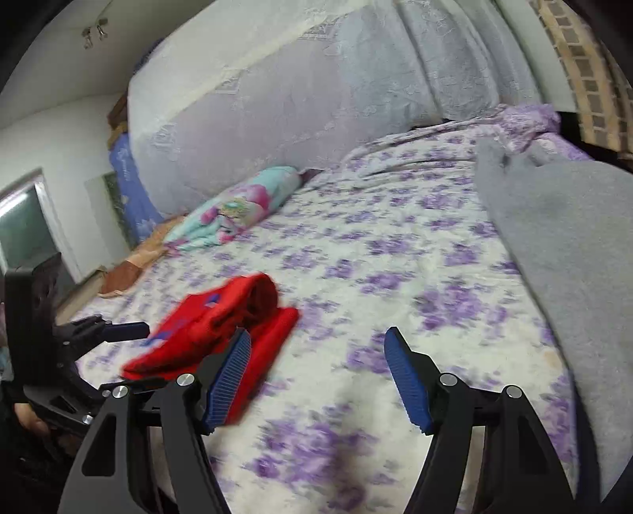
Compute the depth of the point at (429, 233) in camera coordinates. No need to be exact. Somewhere near 32 centimeters.
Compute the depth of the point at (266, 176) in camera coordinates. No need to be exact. Somewhere near 82 centimeters.
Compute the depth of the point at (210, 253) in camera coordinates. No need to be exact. Somewhere near 63 centimeters.
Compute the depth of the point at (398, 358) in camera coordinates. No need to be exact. Somewhere near 10 centimeters.
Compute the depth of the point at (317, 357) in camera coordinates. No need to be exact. Somewhere near 20 centimeters.
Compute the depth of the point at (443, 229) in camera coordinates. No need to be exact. Somewhere near 32 centimeters.
